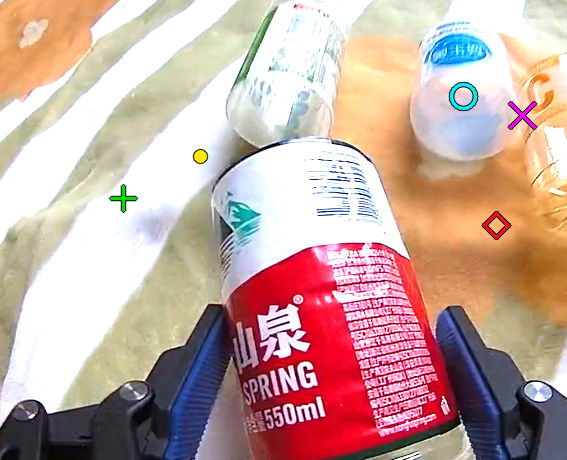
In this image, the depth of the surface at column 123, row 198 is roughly 24.0 cm.
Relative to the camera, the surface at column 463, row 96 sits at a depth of 17.7 cm.
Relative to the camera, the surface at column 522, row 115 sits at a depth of 17.1 cm.
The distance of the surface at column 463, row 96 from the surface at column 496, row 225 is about 6.9 cm.
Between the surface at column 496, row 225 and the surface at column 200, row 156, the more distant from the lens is the surface at column 200, row 156.
